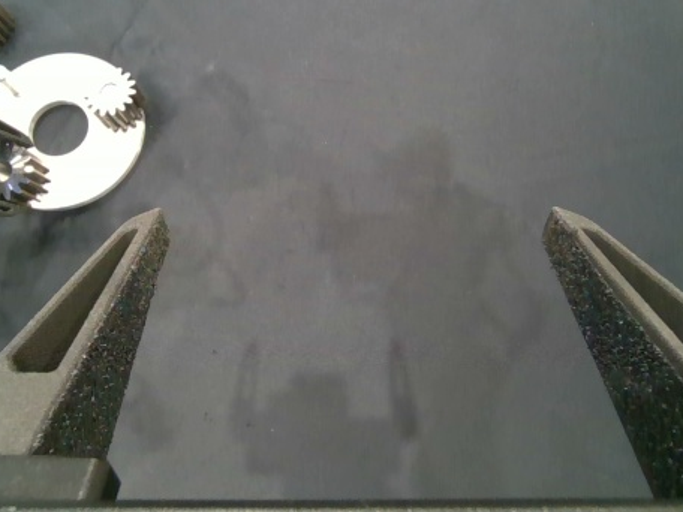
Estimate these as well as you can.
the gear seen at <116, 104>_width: 4 centimetres.
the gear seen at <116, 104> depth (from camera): 39 centimetres.
